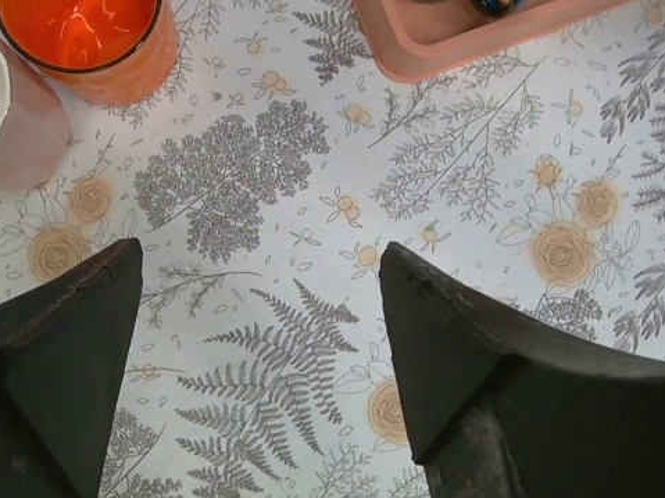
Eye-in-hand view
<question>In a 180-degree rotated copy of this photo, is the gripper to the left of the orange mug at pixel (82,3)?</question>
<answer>yes</answer>
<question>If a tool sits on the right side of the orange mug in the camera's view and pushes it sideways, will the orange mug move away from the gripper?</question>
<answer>yes</answer>
